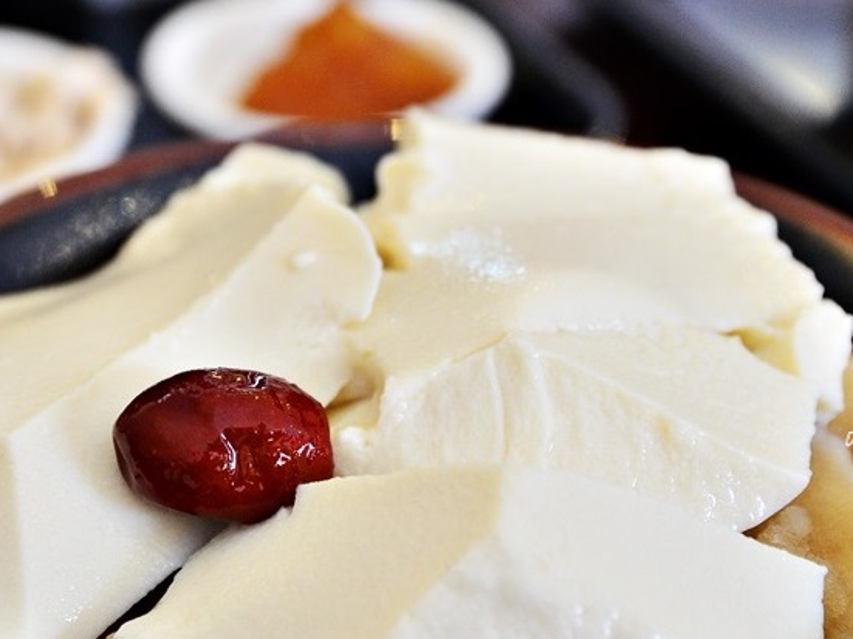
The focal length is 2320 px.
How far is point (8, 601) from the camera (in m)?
0.33
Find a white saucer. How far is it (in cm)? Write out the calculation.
Location: (270, 22)
Endpoints: (143, 58), (499, 37)
Span in pixels = sqrt((499 - 143)**2 + (58 - 37)**2) = 357 px
True span ~ 8.2 cm
Depth = focal length * true span / span in pixels = 2320 * 8.2 / 357 = 53.3 cm
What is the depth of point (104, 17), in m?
0.57
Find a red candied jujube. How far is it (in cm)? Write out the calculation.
Location: (222, 443)
Endpoints: (115, 443), (328, 441)
Span in pixels = sqrt((328 - 115)**2 + (443 - 441)**2) = 213 px
True span ~ 3.0 cm
Depth = focal length * true span / span in pixels = 2320 * 3.0 / 213 = 32.7 cm
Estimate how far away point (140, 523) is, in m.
0.33
